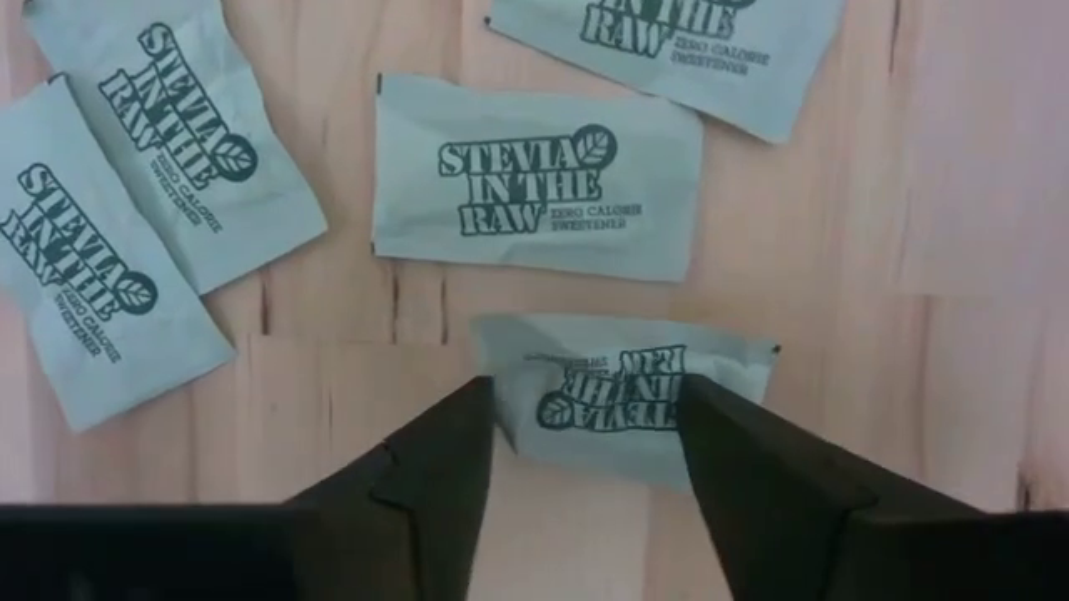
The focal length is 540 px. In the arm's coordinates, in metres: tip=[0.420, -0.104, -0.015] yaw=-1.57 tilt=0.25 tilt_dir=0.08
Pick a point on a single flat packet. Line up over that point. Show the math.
Single flat packet: at (520, 358)
Going straight down, the gripper lands at: (587, 394)
Gap right in the picture ≈ -0.014 m
Gap up in the picture ≈ 0.008 m
Picture right, in the arm's axes = (cos(yaw), sin(yaw)) = (cos(-1.57), sin(-1.57)) = (0.001, -1.000)
Picture up, in the arm's axes = (-sin(yaw), cos(yaw)) = (1.000, 0.001)
Move = gap right × picture right + gap up × picture up = -0.014 × (0.001, -1.000) + 0.008 × (1.000, 0.001) = (0.008, 0.014) m
Target = tip + move = (0.420, -0.104) + (0.008, 0.014) = (0.428, -0.090) m
Length of the move = √(0.008² + 0.014²) = 0.016 m
Already lined up (within 0.02 m)? 0.016 < 0.02, so yes
